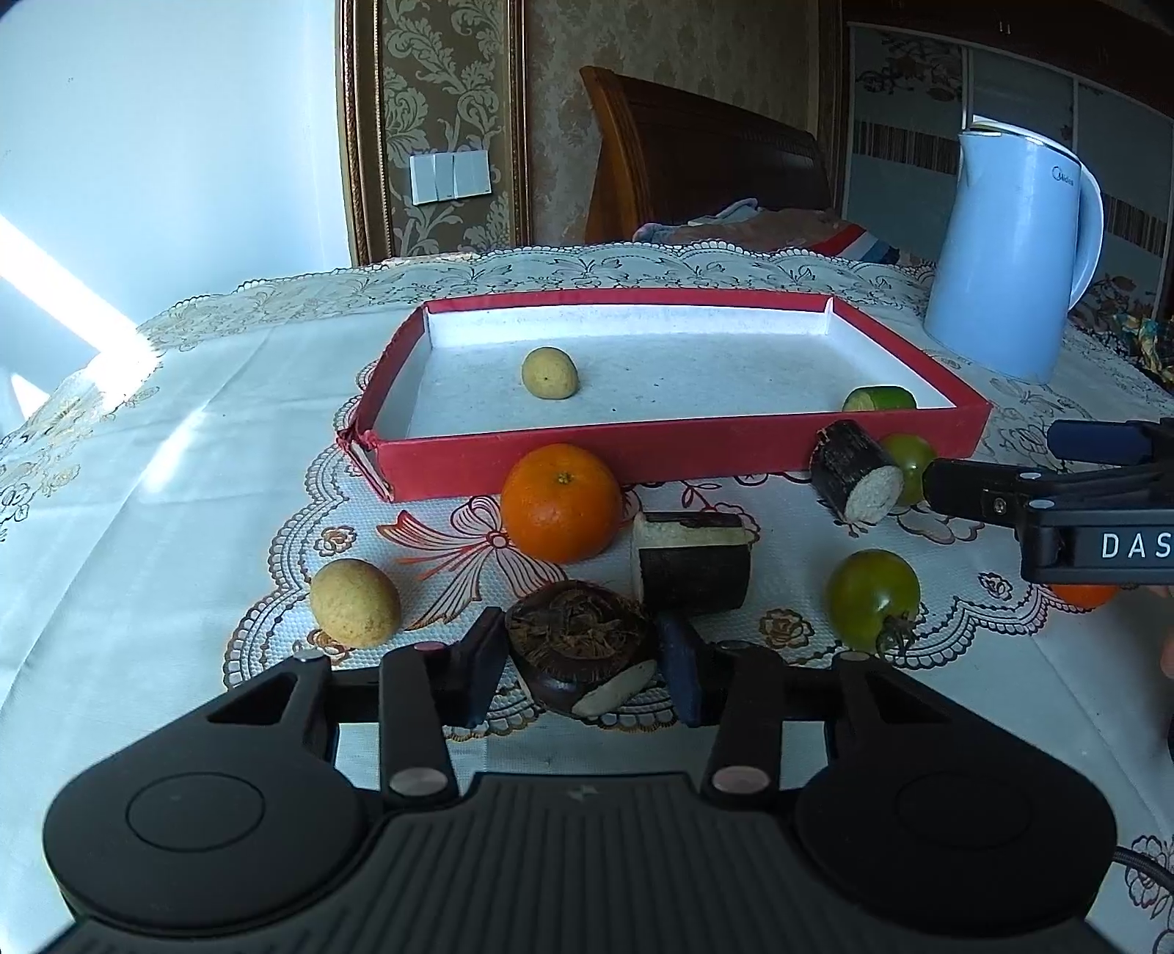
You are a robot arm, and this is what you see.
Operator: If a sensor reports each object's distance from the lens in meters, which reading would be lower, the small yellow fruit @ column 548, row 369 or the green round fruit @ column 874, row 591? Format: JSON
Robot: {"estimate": "the green round fruit"}
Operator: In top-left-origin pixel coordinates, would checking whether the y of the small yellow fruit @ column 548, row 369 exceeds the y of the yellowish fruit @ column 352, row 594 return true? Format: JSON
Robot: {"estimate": "no"}
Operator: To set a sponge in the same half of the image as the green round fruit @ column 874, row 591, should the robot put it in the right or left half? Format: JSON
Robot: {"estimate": "right"}
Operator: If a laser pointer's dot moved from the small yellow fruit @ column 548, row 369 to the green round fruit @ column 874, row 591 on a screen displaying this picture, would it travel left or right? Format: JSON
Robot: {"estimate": "right"}
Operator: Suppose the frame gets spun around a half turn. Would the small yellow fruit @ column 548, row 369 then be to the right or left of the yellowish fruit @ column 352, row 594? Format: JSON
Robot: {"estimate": "left"}
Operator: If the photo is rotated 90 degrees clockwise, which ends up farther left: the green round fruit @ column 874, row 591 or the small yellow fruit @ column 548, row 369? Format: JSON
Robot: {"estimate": "the green round fruit"}
